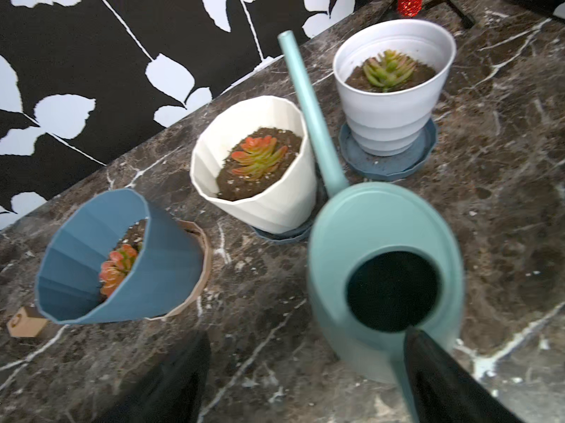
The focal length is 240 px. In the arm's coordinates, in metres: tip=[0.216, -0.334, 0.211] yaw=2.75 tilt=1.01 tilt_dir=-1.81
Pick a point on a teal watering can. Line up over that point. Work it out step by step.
Teal watering can: pixel (376, 219)
Spot straight below the gripper: (345, 346)
Offset right in the image ≈ 0.037 m
Offset up in the image ≈ 0.060 m
Image right, in the arm's axes = (cos(yaw), sin(yaw)) = (cos(2.75), sin(2.75)) = (-0.924, 0.382)
Image up, in the arm's axes = (-sin(yaw), cos(yaw)) = (-0.382, -0.924)
Move = offset right × image right + offset up × image up = 0.037 × (-0.924, 0.382) + 0.060 × (-0.382, -0.924) = (-0.057, -0.041) m
New position = tip + move = (0.216, -0.334) + (-0.057, -0.041) = (0.159, -0.375) m
Length of the move = √((-0.057)² + (-0.041)²) = 0.070 m
Already lined up (within 0.02 m)? 0.070 ≥ 0.02, so no
